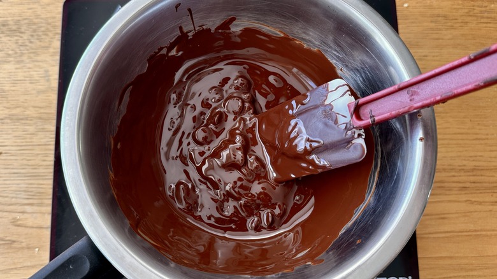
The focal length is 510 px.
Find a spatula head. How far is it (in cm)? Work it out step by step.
Position in the image: (311, 132)
Edge pixels: (267, 158), (353, 100)
Size in the image = √((353 − 267)² + (158 − 100)²) = 104 px
Physical size ≈ 7.0 cm
Depth = focal length × physical size / size in the image = 510 × 7.0 / 104 = 34.3 cm
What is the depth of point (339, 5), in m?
0.33
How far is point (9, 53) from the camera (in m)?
0.39
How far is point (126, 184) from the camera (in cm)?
34.8
